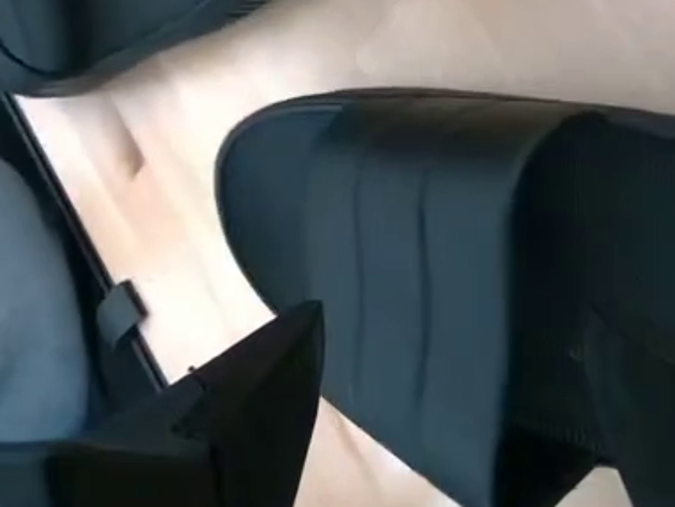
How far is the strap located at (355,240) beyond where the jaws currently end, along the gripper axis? 2.6in.
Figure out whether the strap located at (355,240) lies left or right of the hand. Left.
